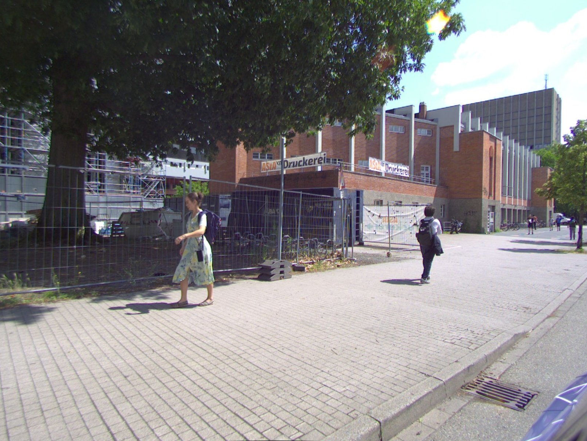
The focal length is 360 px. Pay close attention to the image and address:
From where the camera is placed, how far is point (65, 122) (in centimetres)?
1184

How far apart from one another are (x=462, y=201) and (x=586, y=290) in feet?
92.8

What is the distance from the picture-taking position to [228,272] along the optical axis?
8.40 metres

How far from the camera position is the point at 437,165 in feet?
118

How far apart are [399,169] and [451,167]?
31.6ft

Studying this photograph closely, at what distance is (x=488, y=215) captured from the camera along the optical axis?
34190 mm

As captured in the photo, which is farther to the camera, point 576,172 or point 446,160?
point 446,160

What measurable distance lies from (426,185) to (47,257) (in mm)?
28338

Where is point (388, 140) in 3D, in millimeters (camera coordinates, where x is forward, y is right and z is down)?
(33762, 8698, -6981)

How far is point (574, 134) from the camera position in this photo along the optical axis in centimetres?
1865

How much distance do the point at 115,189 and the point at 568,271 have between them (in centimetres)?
3206

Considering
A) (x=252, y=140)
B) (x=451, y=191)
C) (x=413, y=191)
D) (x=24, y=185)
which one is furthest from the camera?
(x=451, y=191)

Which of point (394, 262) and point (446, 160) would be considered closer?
point (394, 262)

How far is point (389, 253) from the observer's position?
550 inches

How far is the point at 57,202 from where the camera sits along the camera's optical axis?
464 inches

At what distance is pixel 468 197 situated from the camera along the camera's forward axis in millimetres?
34295

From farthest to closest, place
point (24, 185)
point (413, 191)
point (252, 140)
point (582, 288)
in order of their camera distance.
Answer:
point (413, 191)
point (24, 185)
point (252, 140)
point (582, 288)

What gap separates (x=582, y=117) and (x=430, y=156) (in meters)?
17.2

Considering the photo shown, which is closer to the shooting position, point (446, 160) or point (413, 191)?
point (413, 191)

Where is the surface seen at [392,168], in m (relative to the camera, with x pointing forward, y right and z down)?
(27.63, 7.37, -3.71)

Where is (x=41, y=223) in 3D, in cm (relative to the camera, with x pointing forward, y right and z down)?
(1176, -842, 11)

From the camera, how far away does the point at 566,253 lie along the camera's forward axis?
16.1 m

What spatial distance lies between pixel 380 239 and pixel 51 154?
14138 mm
